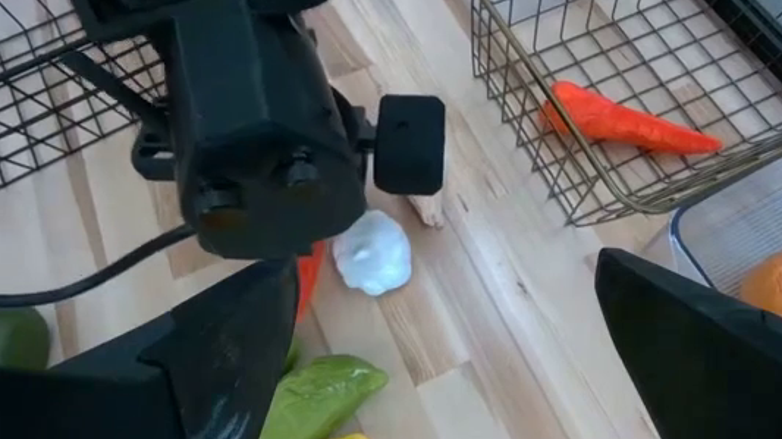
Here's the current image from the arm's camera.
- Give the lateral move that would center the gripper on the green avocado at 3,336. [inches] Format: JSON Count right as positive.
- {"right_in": -11}
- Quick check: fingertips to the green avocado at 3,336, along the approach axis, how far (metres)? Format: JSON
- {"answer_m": 0.16}
